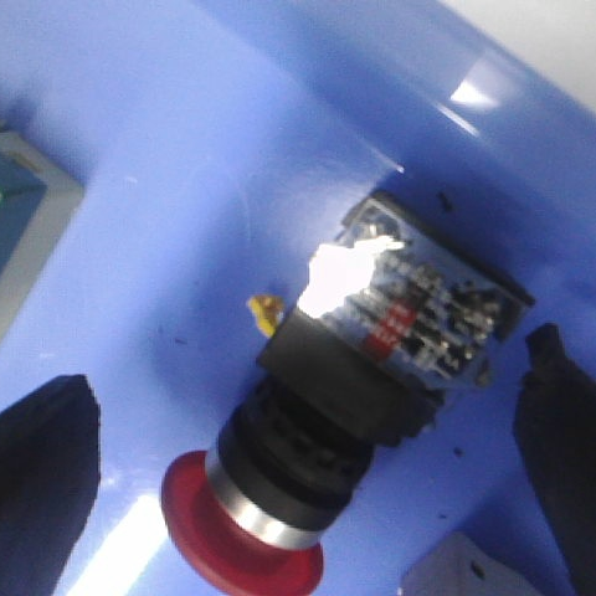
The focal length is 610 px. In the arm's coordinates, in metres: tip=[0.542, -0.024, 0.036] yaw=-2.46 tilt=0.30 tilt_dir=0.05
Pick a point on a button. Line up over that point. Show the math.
Button: at (344, 397)
Spot straight below the gripper: (305, 447)
Error right in the image ~ 0.008 m
Error up in the image ~ 0.014 m
Image right, in the arm's axes = (cos(yaw), sin(yaw)) = (cos(-2.46), sin(-2.46)) = (-0.777, -0.630)
Image up, in the arm's axes = (-sin(yaw), cos(yaw)) = (0.630, -0.777)
Move = error right * image right + error up * image up = 0.008 * (-0.777, -0.630) + 0.014 * (0.630, -0.777) = (0.003, -0.016) m
Target = tip + move = (0.542, -0.024) + (0.003, -0.016) = (0.545, -0.040) m
Length of the move = sqrt(0.003**2 + (-0.016)**2) = 0.016 m
Lined up before moving (within 0.02 m)? 0.016 < 0.02, so yes
